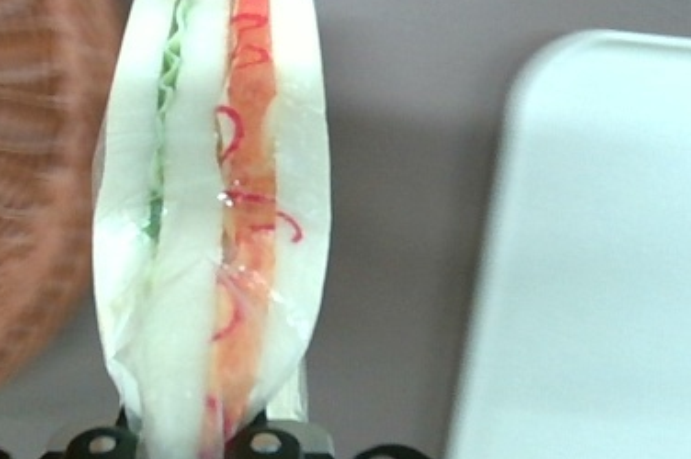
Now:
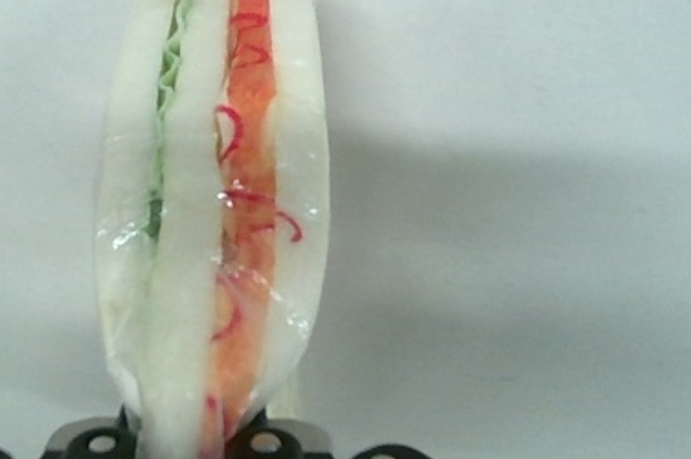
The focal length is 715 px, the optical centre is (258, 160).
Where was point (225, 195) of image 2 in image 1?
moved
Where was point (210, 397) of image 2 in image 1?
moved
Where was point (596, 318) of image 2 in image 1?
out of view
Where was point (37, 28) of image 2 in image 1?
[630, 183]
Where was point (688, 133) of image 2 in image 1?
out of view
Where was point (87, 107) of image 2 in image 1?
[660, 244]
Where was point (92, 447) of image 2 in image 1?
on the gripper
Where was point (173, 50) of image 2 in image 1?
moved
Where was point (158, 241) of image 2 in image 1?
moved
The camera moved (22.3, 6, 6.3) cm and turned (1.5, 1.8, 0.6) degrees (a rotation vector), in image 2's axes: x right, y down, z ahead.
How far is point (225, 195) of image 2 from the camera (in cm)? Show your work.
In image 1: it moved, so can't triangulate
Depth by eye ≈ 14.7 cm
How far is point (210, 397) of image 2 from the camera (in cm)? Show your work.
In image 1: it moved, so can't triangulate
Depth by eye ≈ 12.9 cm
